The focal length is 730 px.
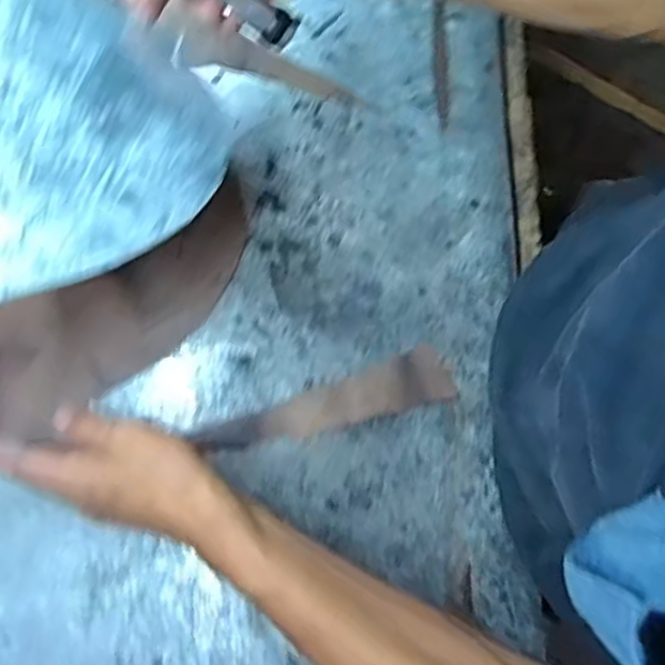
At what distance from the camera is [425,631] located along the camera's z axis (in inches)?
15.72

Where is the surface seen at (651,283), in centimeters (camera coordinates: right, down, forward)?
(15.9, -2.6, 36.3)

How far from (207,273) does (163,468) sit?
16.7 cm

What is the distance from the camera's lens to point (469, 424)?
52.1 cm

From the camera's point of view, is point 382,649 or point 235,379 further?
point 235,379

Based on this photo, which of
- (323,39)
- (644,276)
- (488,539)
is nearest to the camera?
(644,276)

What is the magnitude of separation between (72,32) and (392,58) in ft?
0.816

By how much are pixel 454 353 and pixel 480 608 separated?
0.163 m

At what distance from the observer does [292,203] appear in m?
0.551

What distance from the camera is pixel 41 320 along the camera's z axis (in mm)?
529

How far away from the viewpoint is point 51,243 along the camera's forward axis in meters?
0.413

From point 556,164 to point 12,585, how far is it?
4.700ft

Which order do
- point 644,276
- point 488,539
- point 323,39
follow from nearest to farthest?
point 644,276 < point 488,539 < point 323,39

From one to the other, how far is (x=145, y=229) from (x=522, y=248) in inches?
10.83

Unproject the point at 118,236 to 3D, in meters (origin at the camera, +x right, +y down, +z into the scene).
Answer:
(-0.126, -0.058, 0.424)

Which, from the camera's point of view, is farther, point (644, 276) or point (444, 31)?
point (444, 31)

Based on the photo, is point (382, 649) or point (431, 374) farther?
point (431, 374)

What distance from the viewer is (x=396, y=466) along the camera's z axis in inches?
20.49

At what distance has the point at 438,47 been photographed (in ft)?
1.827

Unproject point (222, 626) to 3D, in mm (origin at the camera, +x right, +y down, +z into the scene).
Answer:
(-73, 189, 512)

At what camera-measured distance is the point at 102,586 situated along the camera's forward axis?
0.520 m

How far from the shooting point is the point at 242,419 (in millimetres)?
531

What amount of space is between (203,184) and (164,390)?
0.162 m
